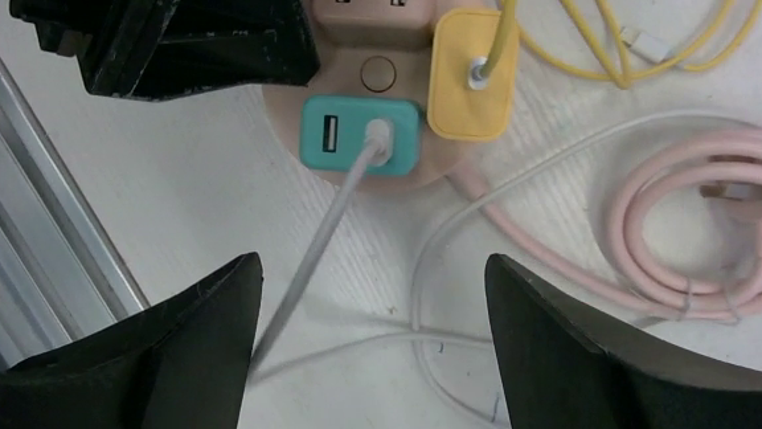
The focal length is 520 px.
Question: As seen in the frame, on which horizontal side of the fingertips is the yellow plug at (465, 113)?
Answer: Right

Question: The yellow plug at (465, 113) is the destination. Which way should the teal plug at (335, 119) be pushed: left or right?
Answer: Right

